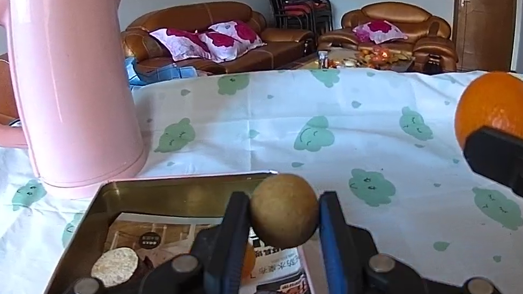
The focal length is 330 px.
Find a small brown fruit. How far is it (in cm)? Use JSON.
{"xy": [285, 208], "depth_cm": 10.5}
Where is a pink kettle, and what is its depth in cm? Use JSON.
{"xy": [79, 133], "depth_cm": 27.8}
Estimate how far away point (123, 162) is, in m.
0.317
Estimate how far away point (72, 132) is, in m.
0.275
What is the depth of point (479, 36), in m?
3.597
